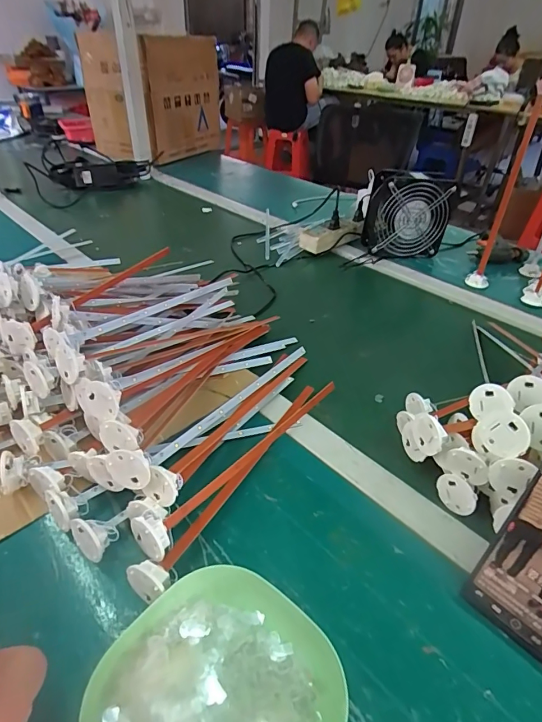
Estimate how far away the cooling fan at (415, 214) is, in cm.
84.5
